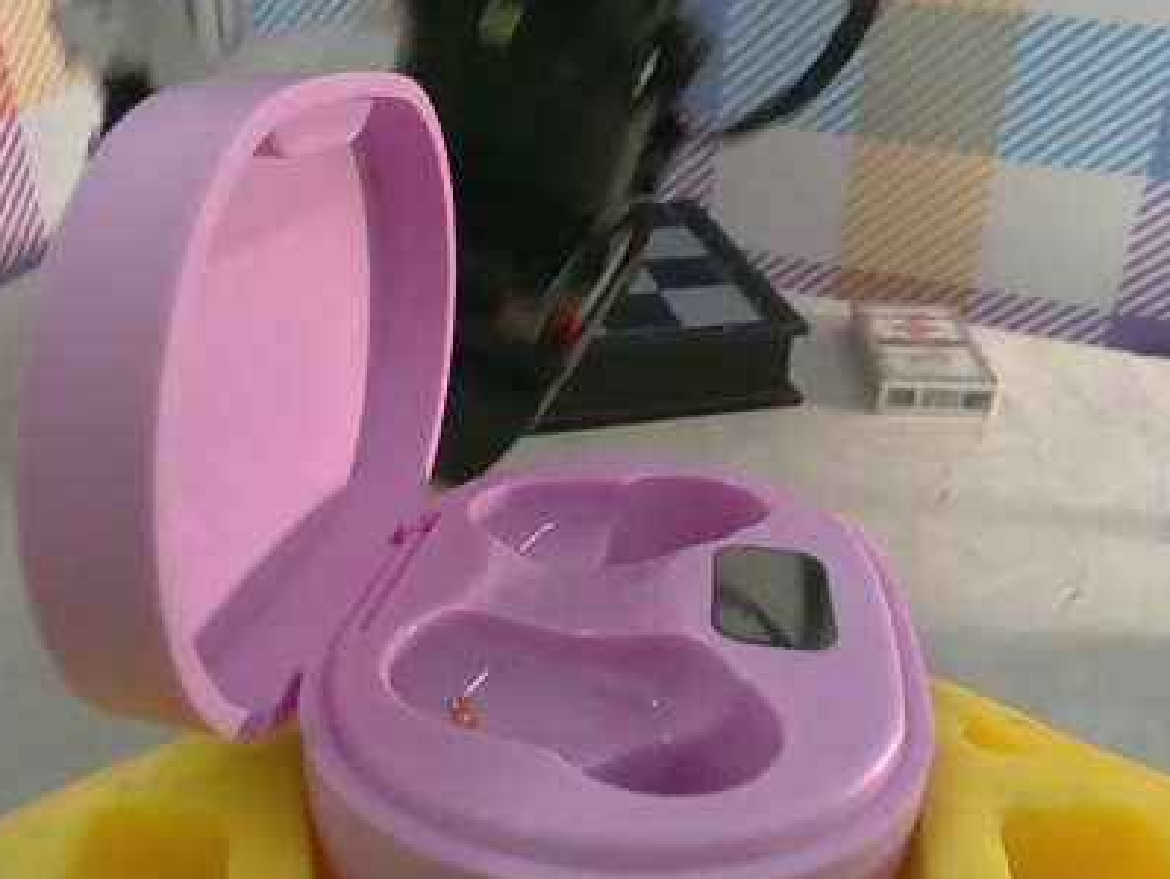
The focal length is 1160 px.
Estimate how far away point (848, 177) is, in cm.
74.2
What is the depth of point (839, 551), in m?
0.091
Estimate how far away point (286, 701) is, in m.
0.076
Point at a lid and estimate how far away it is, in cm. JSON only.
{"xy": [233, 371], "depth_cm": 8.0}
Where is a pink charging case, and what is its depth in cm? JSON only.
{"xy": [607, 704], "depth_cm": 7.3}
